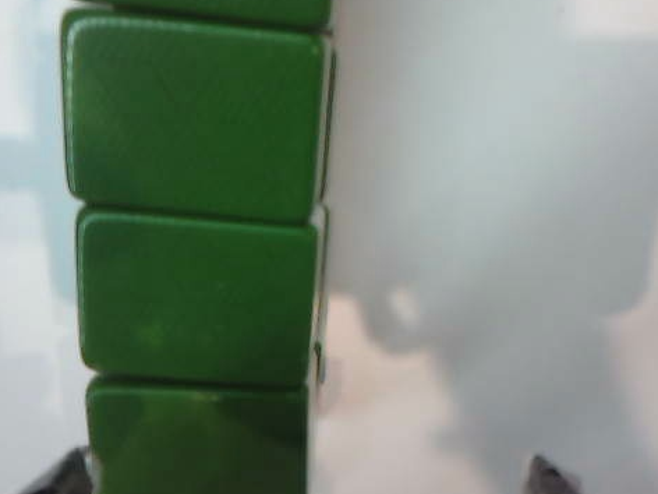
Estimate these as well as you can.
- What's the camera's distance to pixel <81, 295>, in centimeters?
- approximately 12.2 centimeters
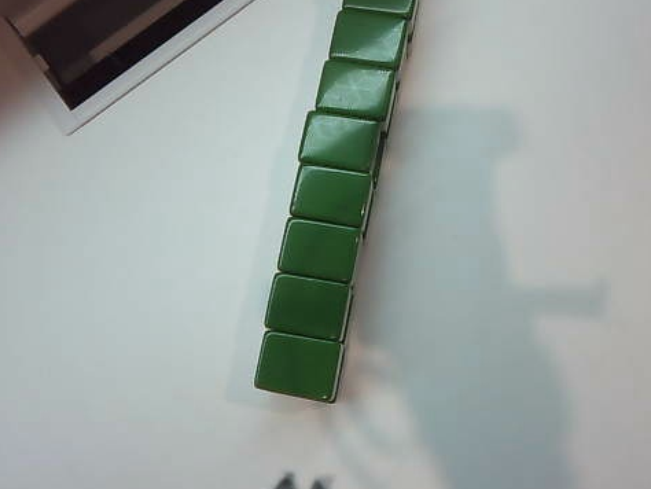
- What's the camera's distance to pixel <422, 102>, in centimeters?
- approximately 41.5 centimeters
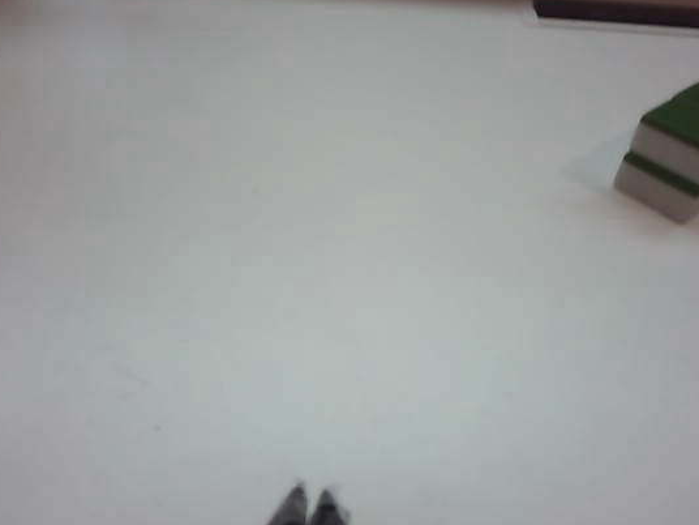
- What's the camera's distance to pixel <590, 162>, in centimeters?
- approximately 34.6 centimeters
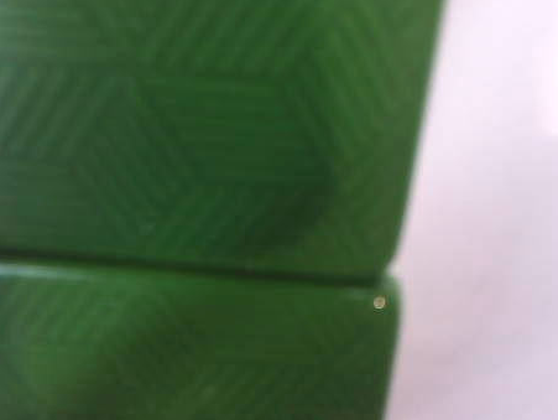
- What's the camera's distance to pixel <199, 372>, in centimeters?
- approximately 5.3 centimeters
